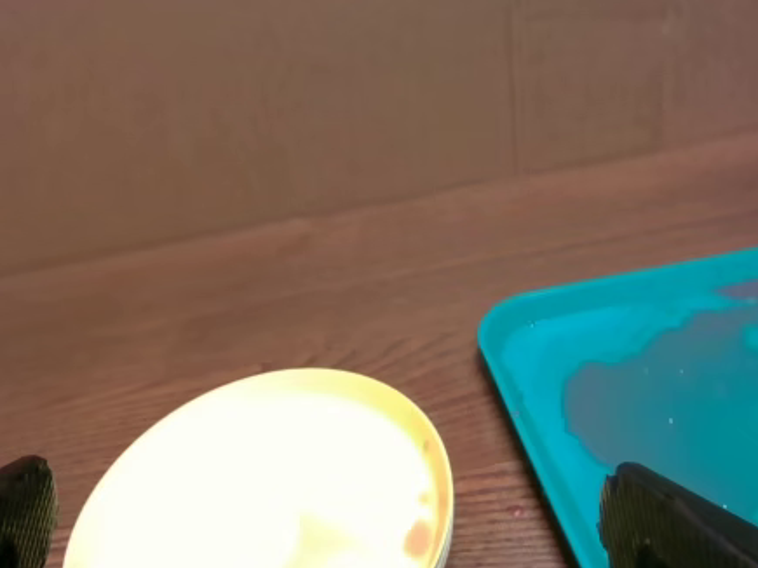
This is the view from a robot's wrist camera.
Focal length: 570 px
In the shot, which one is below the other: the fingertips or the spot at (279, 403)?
the fingertips

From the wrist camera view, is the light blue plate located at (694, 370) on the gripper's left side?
no

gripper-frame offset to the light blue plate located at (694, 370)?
204 mm to the right, then 107 mm down, then 192 mm forward

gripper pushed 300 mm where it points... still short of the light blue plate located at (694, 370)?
no

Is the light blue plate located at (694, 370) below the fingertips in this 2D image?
no

